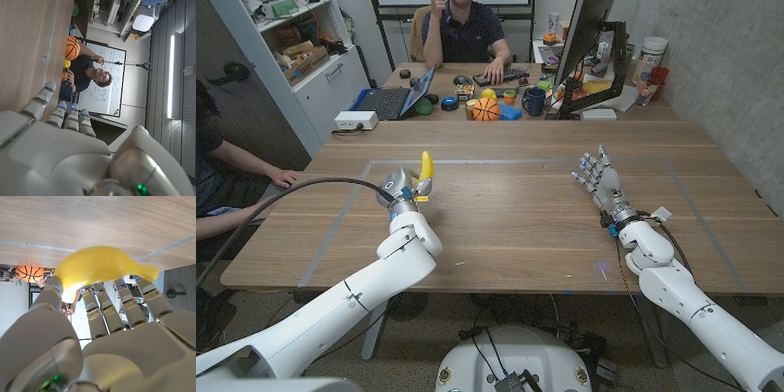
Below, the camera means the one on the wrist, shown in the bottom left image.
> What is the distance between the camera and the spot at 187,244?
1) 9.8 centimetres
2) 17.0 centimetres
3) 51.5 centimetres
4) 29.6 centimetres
4
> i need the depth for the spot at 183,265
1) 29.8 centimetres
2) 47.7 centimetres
2
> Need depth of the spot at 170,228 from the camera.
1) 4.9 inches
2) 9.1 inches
2
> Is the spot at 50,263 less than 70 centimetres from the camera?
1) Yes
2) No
1
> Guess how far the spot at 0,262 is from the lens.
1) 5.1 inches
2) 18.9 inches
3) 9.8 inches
2
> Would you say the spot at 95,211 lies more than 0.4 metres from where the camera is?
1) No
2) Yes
1
